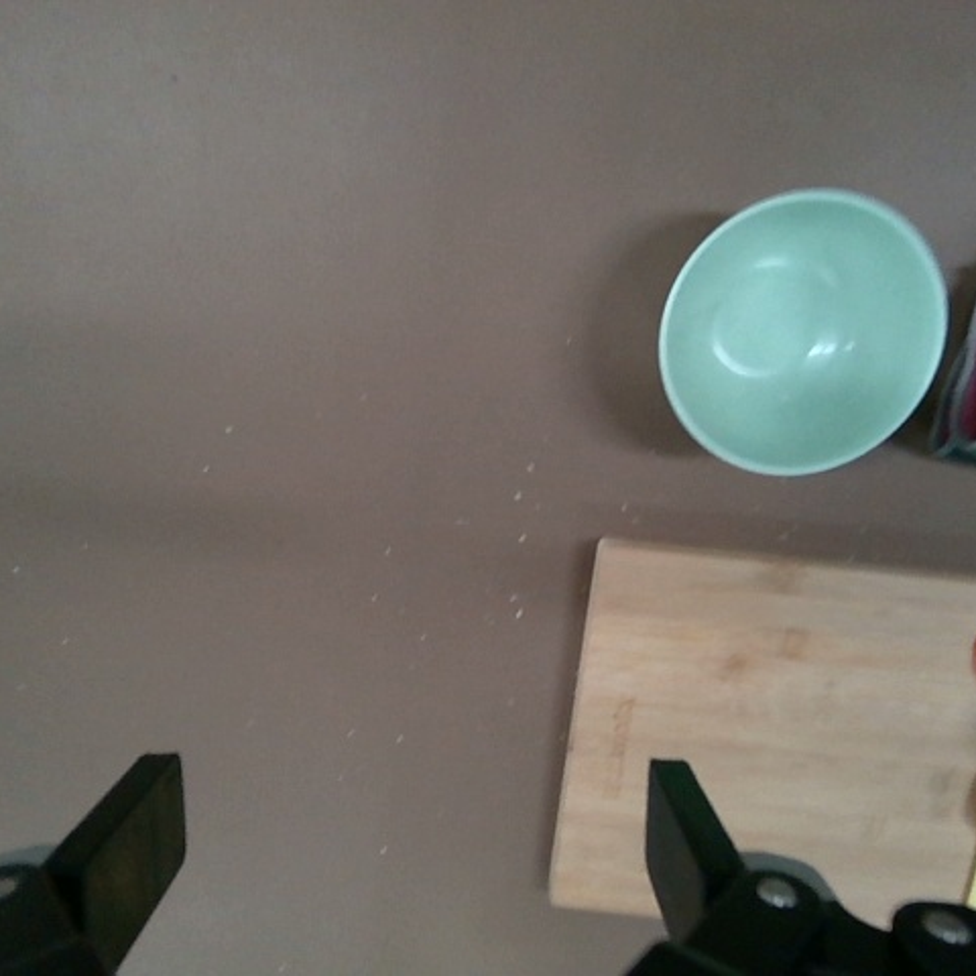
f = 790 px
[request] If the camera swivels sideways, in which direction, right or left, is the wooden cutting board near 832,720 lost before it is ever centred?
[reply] left
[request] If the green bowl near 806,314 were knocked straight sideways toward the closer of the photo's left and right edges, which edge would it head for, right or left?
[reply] right
